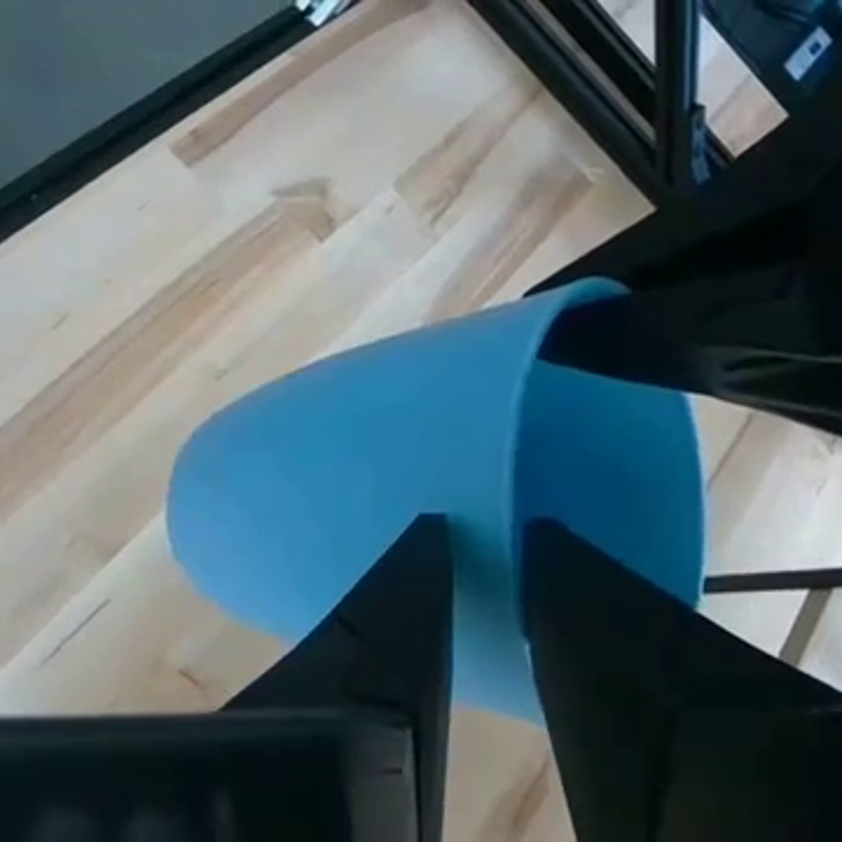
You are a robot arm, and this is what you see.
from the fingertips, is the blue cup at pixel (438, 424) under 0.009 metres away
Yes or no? no
